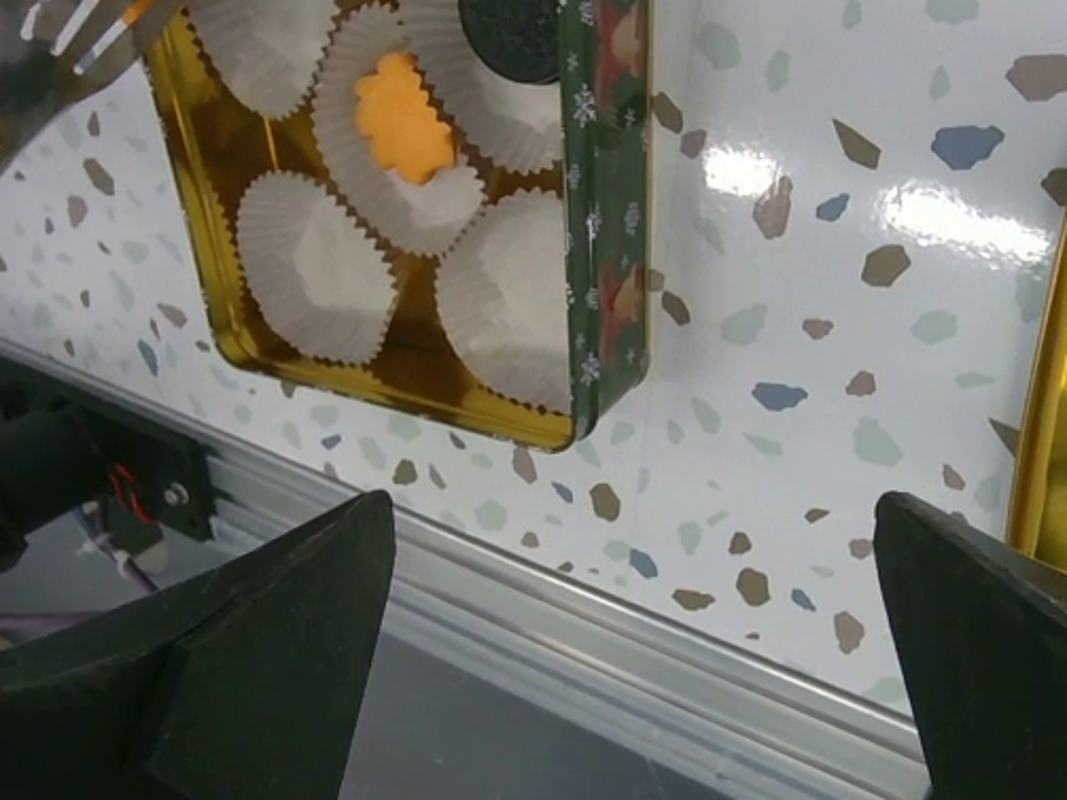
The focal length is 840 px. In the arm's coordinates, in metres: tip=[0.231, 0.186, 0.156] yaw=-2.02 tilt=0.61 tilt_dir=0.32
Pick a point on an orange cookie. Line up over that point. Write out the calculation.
Orange cookie: pixel (395, 113)
Going straight down, the gripper lands at: (839, 287)
Error right in the image ≈ -0.150 m
Error up in the image ≈ 0.050 m
Image right, in the arm's axes = (cos(yaw), sin(yaw)) = (cos(-2.02), sin(-2.02)) = (-0.434, -0.901)
Image up, in the arm's axes = (-sin(yaw), cos(yaw)) = (0.901, -0.434)
Move = error right * image right + error up * image up = -0.150 * (-0.434, -0.901) + 0.050 * (0.901, -0.434) = (0.110, 0.113) m
Target = tip + move = (0.231, 0.186) + (0.110, 0.113) = (0.341, 0.299) m
Distance to move = sqrt(0.110^2 + 0.113^2) = 0.158 m
Lined up before moving (within 0.02 m)? 0.158 >= 0.02, so no
